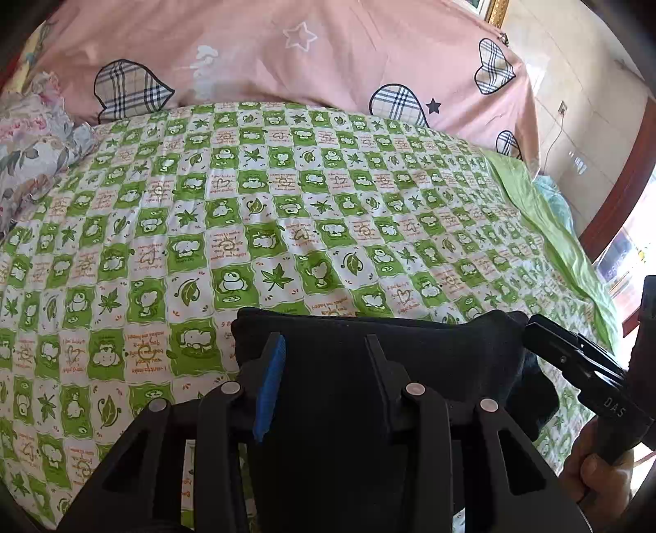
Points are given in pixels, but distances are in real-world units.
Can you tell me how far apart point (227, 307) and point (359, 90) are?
476 millimetres

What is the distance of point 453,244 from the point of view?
0.320 metres

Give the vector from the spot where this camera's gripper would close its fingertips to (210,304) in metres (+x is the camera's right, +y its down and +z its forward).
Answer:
(-0.092, -0.011, 0.062)

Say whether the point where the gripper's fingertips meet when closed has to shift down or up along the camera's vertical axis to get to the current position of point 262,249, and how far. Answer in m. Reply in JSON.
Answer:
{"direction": "up", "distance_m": 0.060}

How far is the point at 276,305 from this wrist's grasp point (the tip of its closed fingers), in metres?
0.088

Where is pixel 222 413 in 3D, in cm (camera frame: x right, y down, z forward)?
(-2.9, 4.0, 6.2)

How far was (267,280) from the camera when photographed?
0.724 feet

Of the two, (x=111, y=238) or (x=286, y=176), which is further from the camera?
(x=286, y=176)

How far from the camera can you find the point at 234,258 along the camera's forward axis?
0.741ft

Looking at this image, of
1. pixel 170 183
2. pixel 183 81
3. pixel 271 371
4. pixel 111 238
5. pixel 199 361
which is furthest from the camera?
pixel 183 81

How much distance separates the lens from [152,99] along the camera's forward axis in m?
0.278

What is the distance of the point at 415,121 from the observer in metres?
0.493

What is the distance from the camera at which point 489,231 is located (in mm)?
362

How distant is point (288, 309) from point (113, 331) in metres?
0.156

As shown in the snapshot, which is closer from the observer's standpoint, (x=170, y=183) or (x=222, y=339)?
(x=222, y=339)

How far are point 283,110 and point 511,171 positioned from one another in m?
0.656

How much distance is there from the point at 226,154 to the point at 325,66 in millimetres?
264

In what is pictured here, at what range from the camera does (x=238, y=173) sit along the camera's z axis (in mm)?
290

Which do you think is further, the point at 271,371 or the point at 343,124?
the point at 343,124

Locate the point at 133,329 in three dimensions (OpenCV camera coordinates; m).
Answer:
(-0.153, 0.043, 0.159)

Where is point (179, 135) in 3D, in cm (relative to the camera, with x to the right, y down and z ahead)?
(-21.2, -20.9, 29.0)

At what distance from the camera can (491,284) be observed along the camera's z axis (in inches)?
11.07

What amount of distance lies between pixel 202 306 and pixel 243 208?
12.3cm

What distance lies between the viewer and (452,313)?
9.62 inches

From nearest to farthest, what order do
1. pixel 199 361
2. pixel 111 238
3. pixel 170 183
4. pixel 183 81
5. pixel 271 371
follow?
pixel 271 371 → pixel 199 361 → pixel 111 238 → pixel 170 183 → pixel 183 81

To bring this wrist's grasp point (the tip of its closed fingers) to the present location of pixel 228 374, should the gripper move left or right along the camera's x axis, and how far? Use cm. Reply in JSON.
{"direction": "left", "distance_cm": 6.8}

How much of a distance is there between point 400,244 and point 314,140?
0.695 feet
